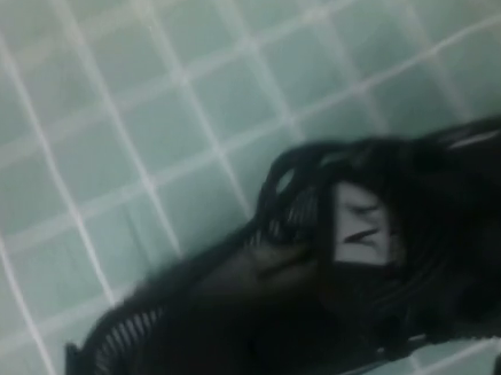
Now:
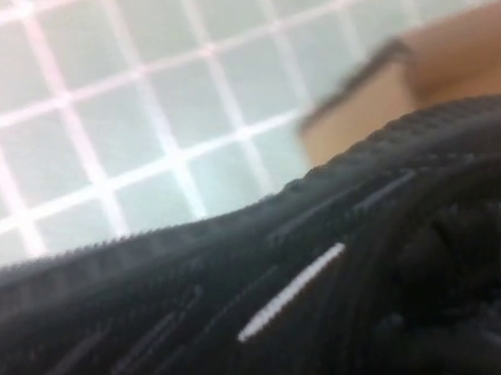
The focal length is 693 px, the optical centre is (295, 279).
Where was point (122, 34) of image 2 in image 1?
out of view
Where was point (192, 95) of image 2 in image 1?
out of view
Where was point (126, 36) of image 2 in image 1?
out of view
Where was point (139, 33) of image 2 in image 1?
out of view
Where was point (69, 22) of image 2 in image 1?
out of view
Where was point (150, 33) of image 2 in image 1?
out of view
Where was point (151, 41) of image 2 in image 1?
out of view
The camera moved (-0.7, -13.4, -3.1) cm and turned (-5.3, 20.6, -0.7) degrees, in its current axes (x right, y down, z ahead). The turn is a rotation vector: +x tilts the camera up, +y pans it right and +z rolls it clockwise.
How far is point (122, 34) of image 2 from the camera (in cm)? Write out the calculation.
In image 1: out of view, so can't triangulate
Depth ≈ 37.8 cm
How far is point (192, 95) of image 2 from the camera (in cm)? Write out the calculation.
In image 1: out of view, so can't triangulate
Depth ≈ 38.6 cm
